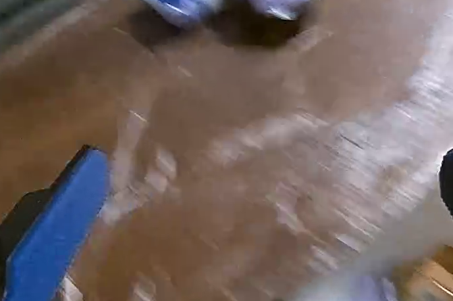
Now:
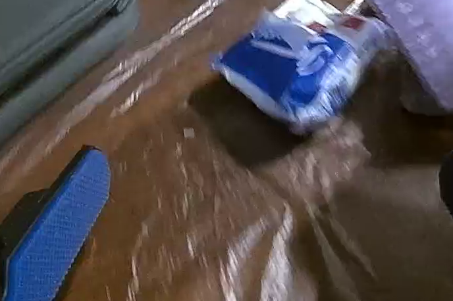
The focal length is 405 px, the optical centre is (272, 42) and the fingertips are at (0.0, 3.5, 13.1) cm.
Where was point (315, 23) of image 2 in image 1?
out of view
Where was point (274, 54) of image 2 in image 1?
out of view
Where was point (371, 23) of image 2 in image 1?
out of view
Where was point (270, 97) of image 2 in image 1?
[163, 5]
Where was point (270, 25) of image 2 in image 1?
out of view
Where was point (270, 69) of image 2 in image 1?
out of view
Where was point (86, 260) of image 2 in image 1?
[45, 98]
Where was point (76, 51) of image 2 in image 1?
out of view
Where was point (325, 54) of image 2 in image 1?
out of view
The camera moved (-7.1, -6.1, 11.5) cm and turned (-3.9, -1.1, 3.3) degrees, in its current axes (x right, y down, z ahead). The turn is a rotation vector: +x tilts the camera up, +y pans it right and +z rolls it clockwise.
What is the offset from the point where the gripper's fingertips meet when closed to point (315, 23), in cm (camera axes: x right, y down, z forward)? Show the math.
Match in image 1: out of view, so can't triangulate
Estimated depth ≈ 17.2 cm
Right of the camera = (x - centre x) · depth / focal length = (315 - 272) · 17.2 / 405 = 1.8 cm
Down from the camera = (y - centre y) · depth / focal length = (23 - 42) · 17.2 / 405 = -0.8 cm
From the fingertips = (right, down, depth) - fingertips = (1.8, -0.8, 17.2) - (0.0, 3.5, 13.1) = (1.8, -4.3, 4.1) cm
Would the fingertips close on that exact spot? no
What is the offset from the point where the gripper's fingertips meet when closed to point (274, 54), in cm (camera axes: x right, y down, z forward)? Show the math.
Match in image 1: out of view, so can't triangulate
Estimated depth ≈ 15.4 cm
Right of the camera = (x - centre x) · depth / focal length = (274 - 272) · 15.4 / 405 = 0.1 cm
Down from the camera = (y - centre y) · depth / focal length = (54 - 42) · 15.4 / 405 = 0.5 cm
From the fingertips = (right, down, depth) - fingertips = (0.1, 0.5, 15.4) - (0.0, 3.5, 13.1) = (0.1, -3.0, 2.3) cm
Would the fingertips close on that exact spot? no
